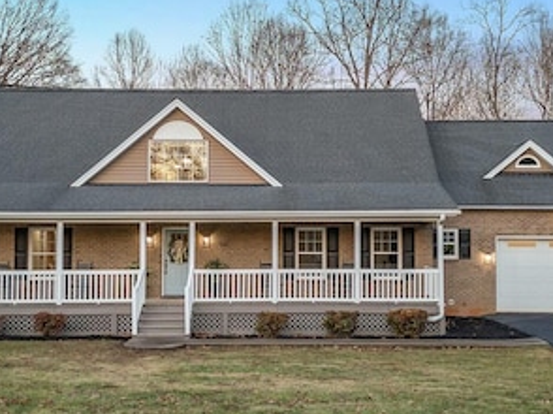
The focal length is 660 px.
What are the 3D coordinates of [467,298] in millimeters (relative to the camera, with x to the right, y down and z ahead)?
(5800, 2777, 20050)

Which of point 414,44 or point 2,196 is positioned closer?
point 2,196

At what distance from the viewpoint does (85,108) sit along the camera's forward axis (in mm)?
21433

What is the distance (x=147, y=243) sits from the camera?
17901 mm

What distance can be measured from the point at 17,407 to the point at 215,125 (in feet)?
42.9

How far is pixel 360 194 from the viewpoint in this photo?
17.7 meters

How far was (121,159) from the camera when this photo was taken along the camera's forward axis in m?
18.4

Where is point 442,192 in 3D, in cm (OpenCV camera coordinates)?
(446, -38, 1775)

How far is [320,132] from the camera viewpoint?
2073cm

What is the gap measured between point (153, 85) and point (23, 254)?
62.0ft

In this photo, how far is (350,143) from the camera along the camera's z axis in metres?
20.2

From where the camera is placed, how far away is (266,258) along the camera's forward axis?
60.2 ft

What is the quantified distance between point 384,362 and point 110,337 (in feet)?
22.7

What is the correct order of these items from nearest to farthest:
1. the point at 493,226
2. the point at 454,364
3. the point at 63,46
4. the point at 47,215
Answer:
1. the point at 454,364
2. the point at 47,215
3. the point at 493,226
4. the point at 63,46

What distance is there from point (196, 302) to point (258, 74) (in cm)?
2027

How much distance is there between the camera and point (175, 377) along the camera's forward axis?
11.2 meters

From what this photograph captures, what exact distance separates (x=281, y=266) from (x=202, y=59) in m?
19.7

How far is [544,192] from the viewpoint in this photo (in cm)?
2040

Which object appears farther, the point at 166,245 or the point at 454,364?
the point at 166,245

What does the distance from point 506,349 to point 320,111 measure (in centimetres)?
1025

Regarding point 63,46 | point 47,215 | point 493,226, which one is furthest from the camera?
point 63,46

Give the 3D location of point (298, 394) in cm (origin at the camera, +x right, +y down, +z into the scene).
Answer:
(32, 280, 986)

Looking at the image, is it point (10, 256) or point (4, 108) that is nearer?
point (10, 256)
